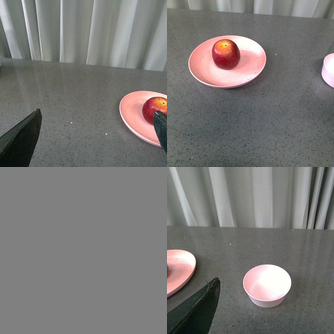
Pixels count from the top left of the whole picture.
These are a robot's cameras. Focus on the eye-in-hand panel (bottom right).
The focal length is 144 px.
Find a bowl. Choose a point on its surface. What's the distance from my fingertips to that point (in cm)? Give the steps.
Where the fingertips would meet: at (278, 281), depth ≈ 10.0 cm
Bowl: at (267, 285), depth ≈ 40.2 cm
Ahead = object depth - fingertip depth = 40.2 - 10.0 = 30.2 cm
Right of the fingertips ≈ -1.0 cm
Down from the fingertips ≈ 7.9 cm
Straight-line distance = √(ahead² + right² + down²) = √(30.2² + (-1.0)² + 7.9²) = 31.2 cm
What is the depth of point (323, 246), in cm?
58.3
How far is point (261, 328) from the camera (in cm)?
30.4
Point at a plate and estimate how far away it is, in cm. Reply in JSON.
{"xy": [177, 269], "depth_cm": 45.2}
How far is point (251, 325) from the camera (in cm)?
30.9
